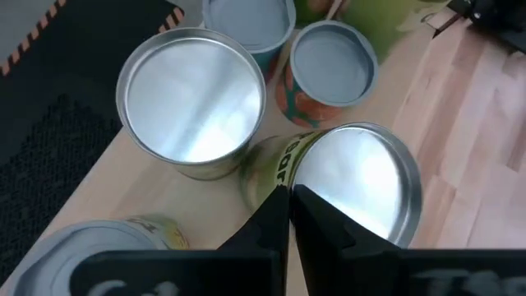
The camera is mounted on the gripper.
What gripper opening do I need for the can near (329,75)?
=> ~0.058 meters
Looking at this photo, what's the depth of the can near (329,75)?
=> ~0.180 meters
